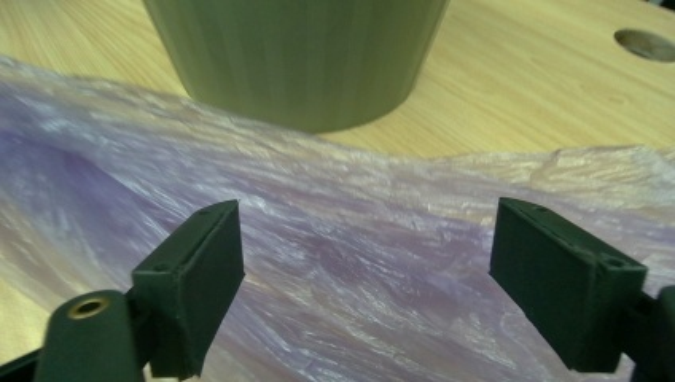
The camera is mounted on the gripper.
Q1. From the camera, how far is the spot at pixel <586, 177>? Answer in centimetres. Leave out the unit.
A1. 18.7

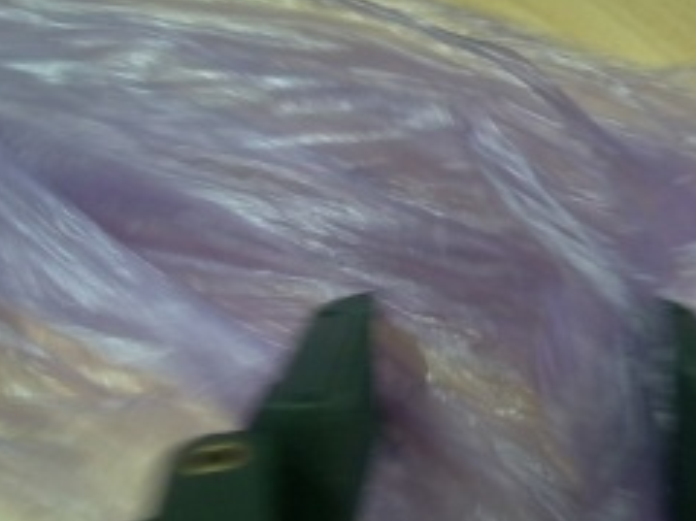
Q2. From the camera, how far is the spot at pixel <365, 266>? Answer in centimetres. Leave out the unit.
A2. 10.6

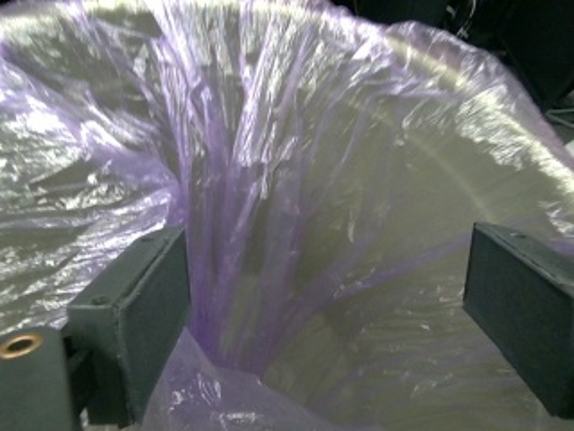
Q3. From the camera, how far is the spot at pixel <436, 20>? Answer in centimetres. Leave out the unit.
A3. 135.9

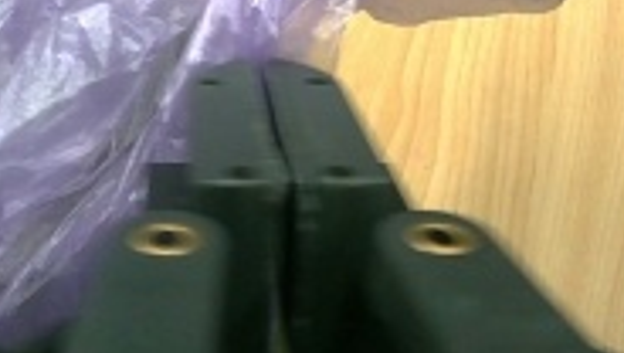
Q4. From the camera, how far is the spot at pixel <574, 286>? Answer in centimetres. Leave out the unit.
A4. 32.8

